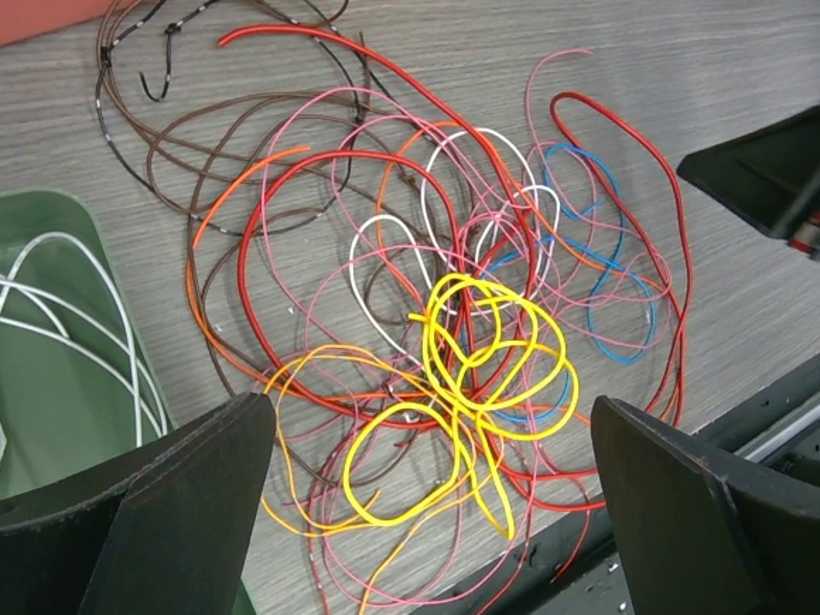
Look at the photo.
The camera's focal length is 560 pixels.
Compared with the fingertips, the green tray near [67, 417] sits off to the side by 0.149 m left.
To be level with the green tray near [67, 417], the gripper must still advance 0.039 m.
